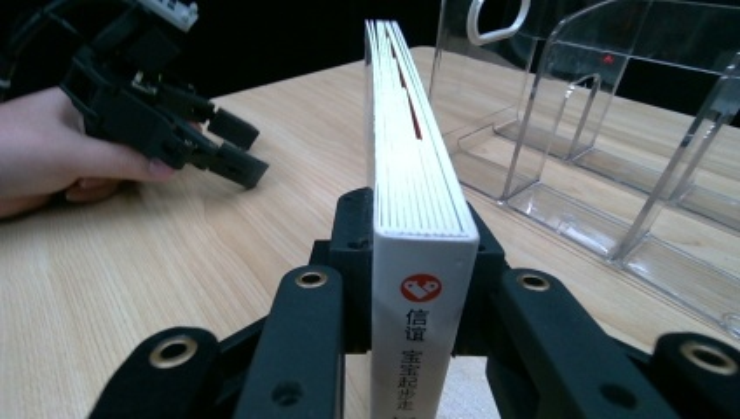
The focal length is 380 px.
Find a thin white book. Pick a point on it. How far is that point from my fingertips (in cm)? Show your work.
Where the fingertips would meet: at (399, 231), depth: about 11.2 cm
Thin white book: at (424, 233), depth: about 6.7 cm
Forward = object depth - fingertip depth = 6.7 - 11.2 = -4.5 cm
Right of the fingertips: about 0.1 cm
Down from the fingertips: about -0.2 cm
Straight-line distance = sqrt(forward^2 + right^2 + down^2) = sqrt((-4.5)^2 + 0.1^2 + (-0.2)^2) = 4.5 cm
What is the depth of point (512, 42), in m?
0.317
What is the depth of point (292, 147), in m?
0.353
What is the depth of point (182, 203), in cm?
28.4
